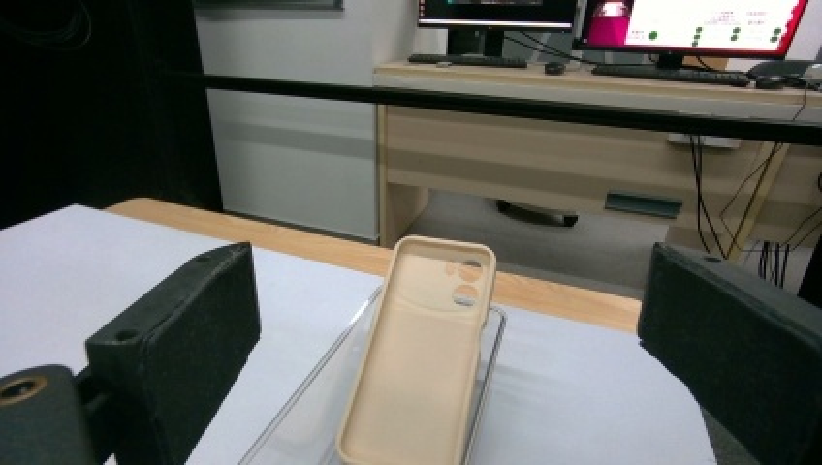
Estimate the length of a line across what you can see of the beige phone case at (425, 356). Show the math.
Actual span ≈ 7.5 cm
Opposite edges: (369, 346), (476, 365)
Span in pixels = √((476 − 369)² + (365 − 346)²) = 109 px
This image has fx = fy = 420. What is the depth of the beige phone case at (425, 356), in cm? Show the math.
Depth = focal length × actual span ÷ span in pixels = 420 × 7.5 ÷ 109 = 28.9 cm
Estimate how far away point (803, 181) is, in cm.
113.5
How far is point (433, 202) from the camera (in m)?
2.278
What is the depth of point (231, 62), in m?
1.596
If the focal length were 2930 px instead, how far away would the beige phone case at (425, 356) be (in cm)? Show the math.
Depth = focal length × actual span ÷ span in pixels = 2930 × 7.5 ÷ 109 = 201.6 cm
